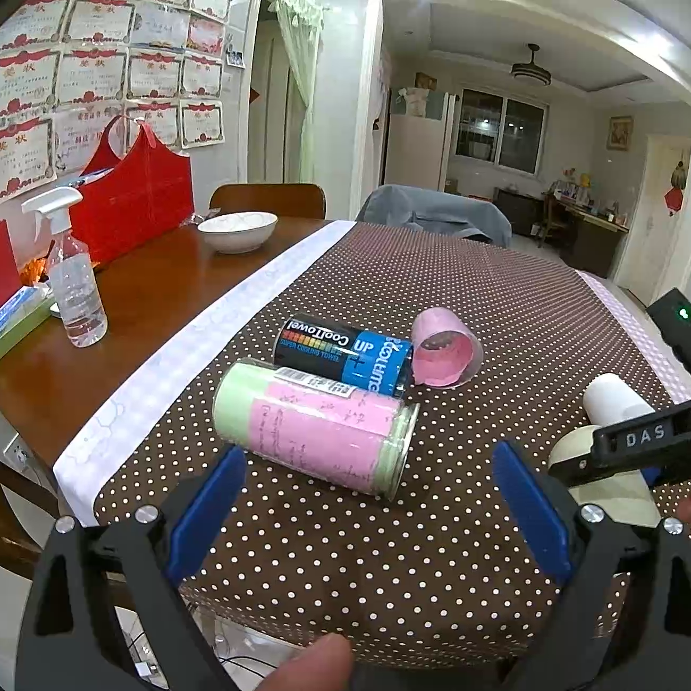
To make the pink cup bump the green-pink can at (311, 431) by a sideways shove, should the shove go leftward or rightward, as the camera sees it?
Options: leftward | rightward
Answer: leftward
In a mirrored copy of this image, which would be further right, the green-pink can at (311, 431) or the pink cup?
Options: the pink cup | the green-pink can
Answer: the green-pink can
